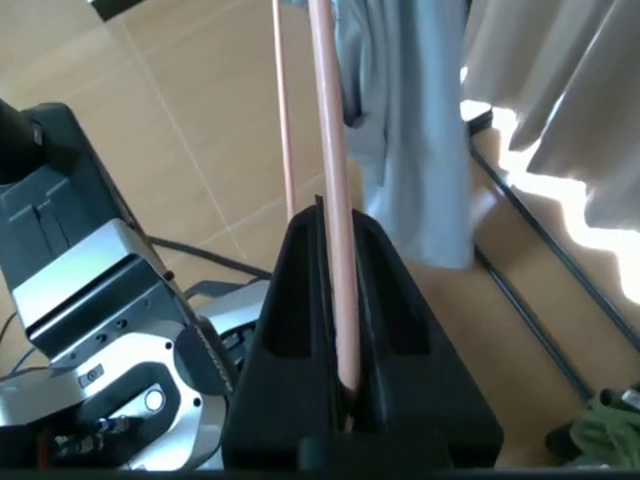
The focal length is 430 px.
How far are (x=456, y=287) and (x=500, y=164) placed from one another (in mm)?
350

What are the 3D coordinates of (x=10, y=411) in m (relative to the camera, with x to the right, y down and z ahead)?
(-0.269, 0.149, 0.357)

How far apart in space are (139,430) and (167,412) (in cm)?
3.1

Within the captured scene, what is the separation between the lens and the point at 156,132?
1369mm

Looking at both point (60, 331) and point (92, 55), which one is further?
point (92, 55)

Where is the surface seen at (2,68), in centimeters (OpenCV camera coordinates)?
(-123.5, -66.6, 160.0)

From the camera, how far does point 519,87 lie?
3.353 feet

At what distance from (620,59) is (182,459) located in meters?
0.907

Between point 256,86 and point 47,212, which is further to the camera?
point 256,86

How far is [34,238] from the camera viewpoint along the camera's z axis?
0.454m

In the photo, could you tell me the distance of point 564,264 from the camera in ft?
3.412

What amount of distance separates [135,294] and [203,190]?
874mm

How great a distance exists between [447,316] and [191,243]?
0.718 m

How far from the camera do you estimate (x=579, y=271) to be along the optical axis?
3.352 feet

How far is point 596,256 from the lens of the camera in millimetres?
1030

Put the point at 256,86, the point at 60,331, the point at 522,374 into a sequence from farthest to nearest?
the point at 256,86 > the point at 522,374 > the point at 60,331

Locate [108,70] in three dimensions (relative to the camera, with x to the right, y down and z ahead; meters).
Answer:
(-0.755, -0.607, 1.496)

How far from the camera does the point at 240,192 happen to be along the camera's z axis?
1245mm

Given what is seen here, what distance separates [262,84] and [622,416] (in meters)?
1.214

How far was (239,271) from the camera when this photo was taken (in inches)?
45.53

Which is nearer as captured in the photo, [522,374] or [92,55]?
[522,374]

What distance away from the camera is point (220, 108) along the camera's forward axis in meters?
1.354

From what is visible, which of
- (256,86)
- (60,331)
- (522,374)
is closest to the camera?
(60,331)
